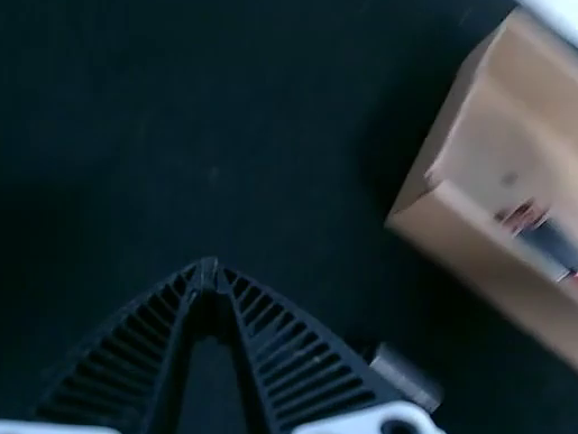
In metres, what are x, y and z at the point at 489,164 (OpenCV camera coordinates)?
(0.149, -0.039, 0.388)

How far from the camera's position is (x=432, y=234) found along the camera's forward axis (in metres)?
0.312

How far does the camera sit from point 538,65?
1.305ft

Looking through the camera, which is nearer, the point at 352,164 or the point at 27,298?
the point at 27,298

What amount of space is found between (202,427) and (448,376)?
0.142 metres

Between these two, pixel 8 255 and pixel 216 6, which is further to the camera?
pixel 216 6

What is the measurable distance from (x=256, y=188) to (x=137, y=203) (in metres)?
0.069

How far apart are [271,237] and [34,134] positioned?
0.447ft

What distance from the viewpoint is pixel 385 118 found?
0.363m

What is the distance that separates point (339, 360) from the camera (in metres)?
0.095

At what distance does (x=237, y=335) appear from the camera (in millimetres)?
106

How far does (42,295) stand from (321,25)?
272mm

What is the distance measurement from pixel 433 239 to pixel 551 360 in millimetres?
107

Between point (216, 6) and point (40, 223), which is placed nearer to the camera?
point (40, 223)

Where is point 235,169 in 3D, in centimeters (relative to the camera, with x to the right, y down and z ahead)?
(-3.1, -2.8, 29.5)

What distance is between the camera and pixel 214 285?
0.395ft

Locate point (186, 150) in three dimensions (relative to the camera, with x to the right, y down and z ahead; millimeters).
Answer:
(-58, -38, 288)

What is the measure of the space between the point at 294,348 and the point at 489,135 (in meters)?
0.353

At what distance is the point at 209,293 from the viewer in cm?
11.8

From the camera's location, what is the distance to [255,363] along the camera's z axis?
9.4cm

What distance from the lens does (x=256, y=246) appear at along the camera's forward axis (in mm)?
279
